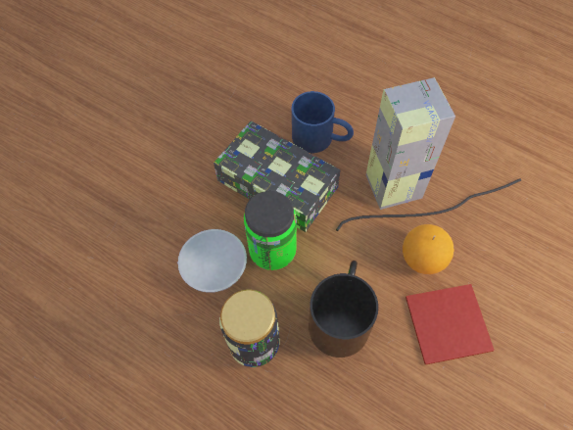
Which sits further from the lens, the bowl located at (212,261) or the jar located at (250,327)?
the bowl
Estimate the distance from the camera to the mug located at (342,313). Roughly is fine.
81 centimeters
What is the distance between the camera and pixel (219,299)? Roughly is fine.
83 centimeters
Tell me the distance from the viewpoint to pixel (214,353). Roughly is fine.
79 centimeters
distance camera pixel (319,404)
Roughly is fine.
75 centimeters
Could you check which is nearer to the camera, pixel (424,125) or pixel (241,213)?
pixel (424,125)
